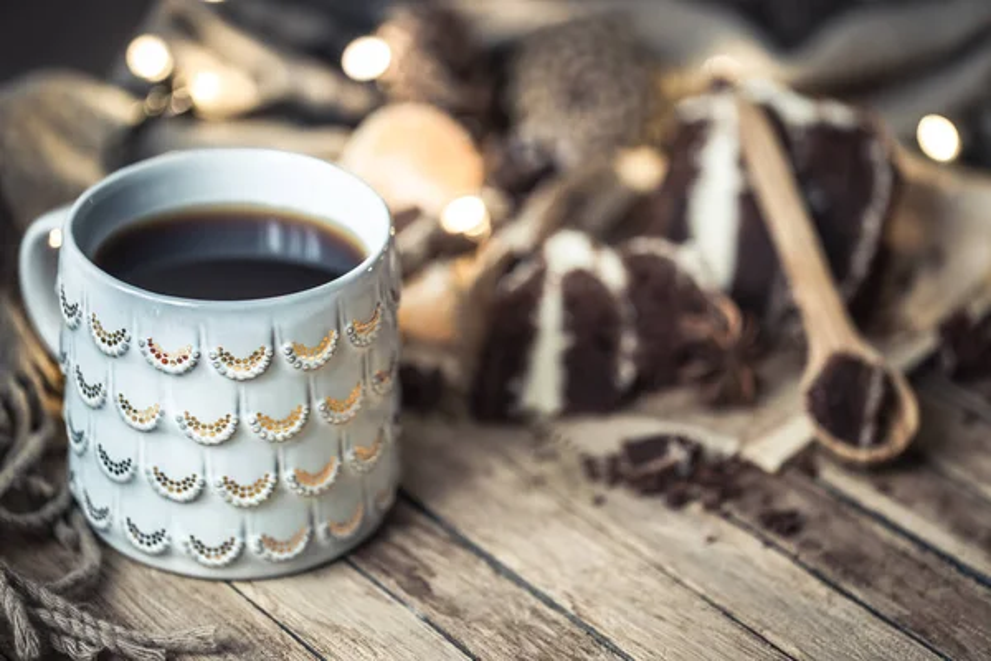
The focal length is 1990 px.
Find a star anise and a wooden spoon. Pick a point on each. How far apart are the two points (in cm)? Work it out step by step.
Star anise: at (722, 354), depth ≈ 63.3 cm
Wooden spoon: at (816, 290), depth ≈ 63.4 cm
Difference in the image plane ≈ 3.6 cm
Depth difference = 63.4 − 63.3 = 0.1 cm
Total distance = √(difference in the image plane² + depth difference²) = √(3.6² + 0.1²) = 3.6 cm
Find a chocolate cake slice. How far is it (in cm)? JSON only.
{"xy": [590, 326], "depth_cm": 62.5}
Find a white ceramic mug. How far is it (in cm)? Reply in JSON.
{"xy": [225, 377], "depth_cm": 51.7}
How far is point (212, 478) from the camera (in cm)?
53.1
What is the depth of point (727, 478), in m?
0.606
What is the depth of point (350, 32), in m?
0.765
